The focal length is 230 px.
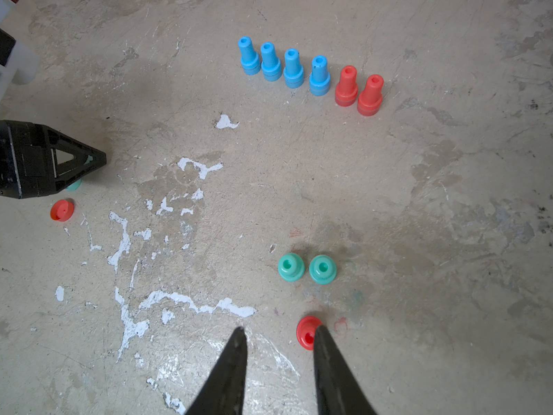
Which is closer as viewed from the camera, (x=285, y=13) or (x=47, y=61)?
(x=285, y=13)

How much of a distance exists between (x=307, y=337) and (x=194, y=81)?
339 millimetres

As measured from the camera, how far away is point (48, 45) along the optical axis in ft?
1.384

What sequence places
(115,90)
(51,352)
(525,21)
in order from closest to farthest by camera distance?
(51,352) → (525,21) → (115,90)

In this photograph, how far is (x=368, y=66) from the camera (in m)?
0.299

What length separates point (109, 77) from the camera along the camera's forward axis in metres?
0.370

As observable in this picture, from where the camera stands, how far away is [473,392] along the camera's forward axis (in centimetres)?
19.0

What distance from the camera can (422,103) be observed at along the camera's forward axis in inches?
10.69

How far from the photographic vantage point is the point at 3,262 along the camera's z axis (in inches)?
11.82

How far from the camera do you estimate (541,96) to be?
0.826ft

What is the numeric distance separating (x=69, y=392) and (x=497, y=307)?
419mm

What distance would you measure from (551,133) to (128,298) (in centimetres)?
47.9

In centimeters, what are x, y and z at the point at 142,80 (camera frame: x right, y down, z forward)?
(-20.4, -18.0, 35.7)

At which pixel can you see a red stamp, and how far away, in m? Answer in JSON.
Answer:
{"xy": [304, 331], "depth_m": 0.192}

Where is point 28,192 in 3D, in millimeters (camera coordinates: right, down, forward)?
(-232, -13, 220)

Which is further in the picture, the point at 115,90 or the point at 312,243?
the point at 115,90

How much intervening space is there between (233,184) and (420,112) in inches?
9.11

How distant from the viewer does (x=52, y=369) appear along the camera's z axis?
0.822ft
